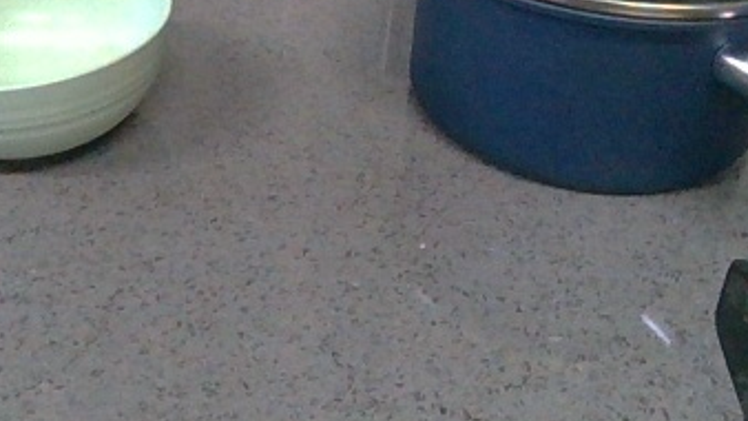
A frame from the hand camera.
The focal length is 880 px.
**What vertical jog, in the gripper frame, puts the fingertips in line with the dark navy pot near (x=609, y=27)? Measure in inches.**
2.9 down

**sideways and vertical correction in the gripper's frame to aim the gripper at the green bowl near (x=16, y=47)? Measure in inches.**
5.3 left, 5.3 down

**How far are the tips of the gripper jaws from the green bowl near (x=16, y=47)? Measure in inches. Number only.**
14.4

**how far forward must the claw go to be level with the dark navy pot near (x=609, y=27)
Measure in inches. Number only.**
8.3

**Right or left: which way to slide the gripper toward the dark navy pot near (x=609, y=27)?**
right

